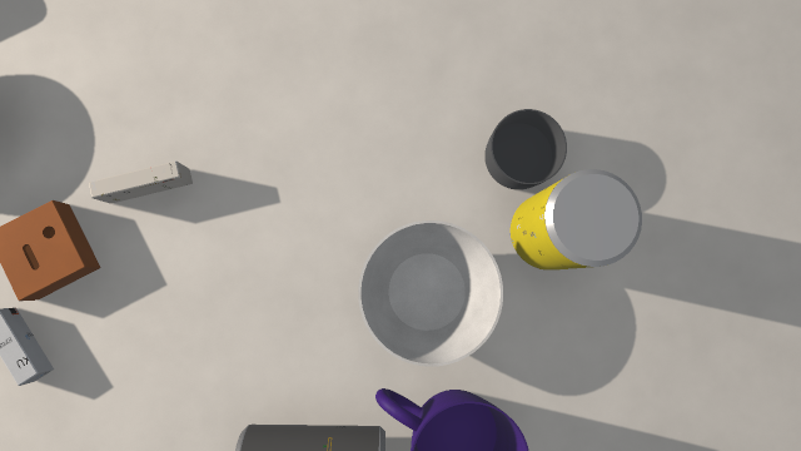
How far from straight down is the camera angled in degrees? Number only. 6
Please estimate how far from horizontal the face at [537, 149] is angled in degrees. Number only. 0
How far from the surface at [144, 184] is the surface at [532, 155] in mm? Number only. 321
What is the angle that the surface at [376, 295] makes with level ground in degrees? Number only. 60
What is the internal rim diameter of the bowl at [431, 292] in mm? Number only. 107
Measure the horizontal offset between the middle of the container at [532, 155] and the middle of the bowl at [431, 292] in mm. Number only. 142
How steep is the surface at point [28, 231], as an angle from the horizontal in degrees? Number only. 0
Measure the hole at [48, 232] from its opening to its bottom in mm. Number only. 11
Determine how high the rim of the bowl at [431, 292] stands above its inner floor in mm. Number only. 42
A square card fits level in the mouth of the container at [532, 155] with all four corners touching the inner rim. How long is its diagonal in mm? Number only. 59
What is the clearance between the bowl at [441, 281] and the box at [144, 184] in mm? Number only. 164
